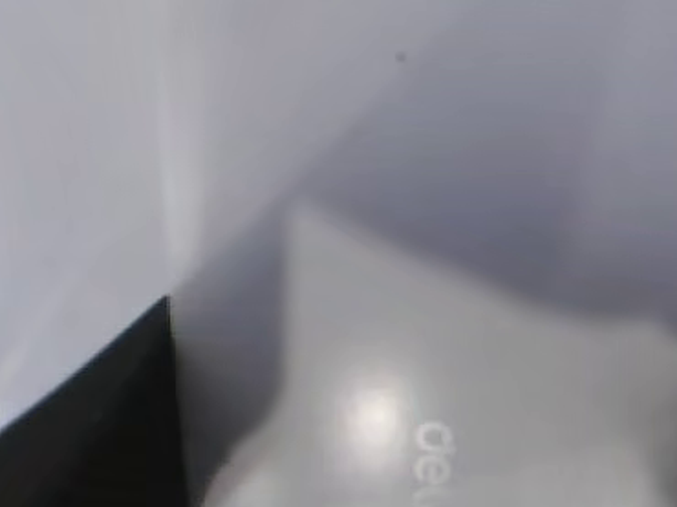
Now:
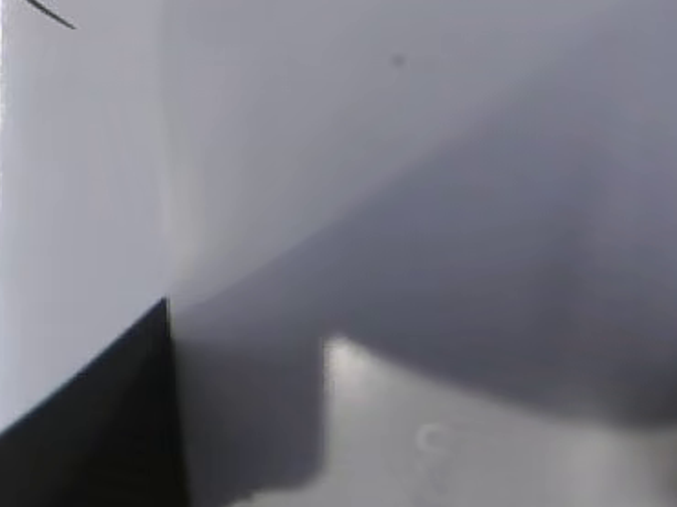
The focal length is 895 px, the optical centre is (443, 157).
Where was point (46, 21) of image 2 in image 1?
out of view
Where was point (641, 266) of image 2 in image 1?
moved
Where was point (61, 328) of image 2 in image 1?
out of view
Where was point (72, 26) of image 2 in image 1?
out of view
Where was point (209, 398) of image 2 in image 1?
on the gripper
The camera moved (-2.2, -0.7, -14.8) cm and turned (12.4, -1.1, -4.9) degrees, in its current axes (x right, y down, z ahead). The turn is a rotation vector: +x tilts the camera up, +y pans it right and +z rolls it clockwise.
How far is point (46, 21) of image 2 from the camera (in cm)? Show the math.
Match in image 1: out of view, so can't triangulate
Depth by eye ≈ 27.8 cm
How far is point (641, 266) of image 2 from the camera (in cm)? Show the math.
Match in image 1: it moved, so can't triangulate
Depth by eye ≈ 9.8 cm
